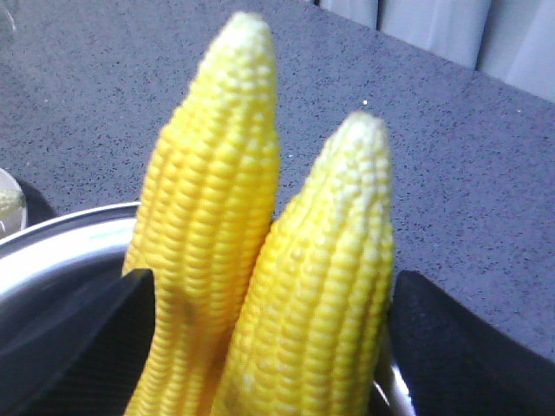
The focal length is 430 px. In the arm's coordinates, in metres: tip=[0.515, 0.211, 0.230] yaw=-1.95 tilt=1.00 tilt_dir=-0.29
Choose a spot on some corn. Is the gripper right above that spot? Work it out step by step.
Corn: pixel (211, 186)
Spot straight below the gripper: (278, 301)
Gap right in the image ≈ -0.015 m
Gap up in the image ≈ 0.022 m
Image right, in the arm's axes = (cos(yaw), sin(yaw)) = (cos(-1.95), sin(-1.95)) = (-0.370, -0.929)
Image up, in the arm's axes = (-sin(yaw), cos(yaw)) = (0.929, -0.370)
Move = gap right * image right + gap up * image up = -0.015 * (-0.370, -0.929) + 0.022 * (0.929, -0.370) = (0.026, 0.006) m
Target = tip + move = (0.515, 0.211) + (0.026, 0.006) = (0.541, 0.217) m
Length of the move = sqrt(0.026^2 + 0.006^2) = 0.027 m
Lined up (within 0.02 m)? 0.027 >= 0.02, so no
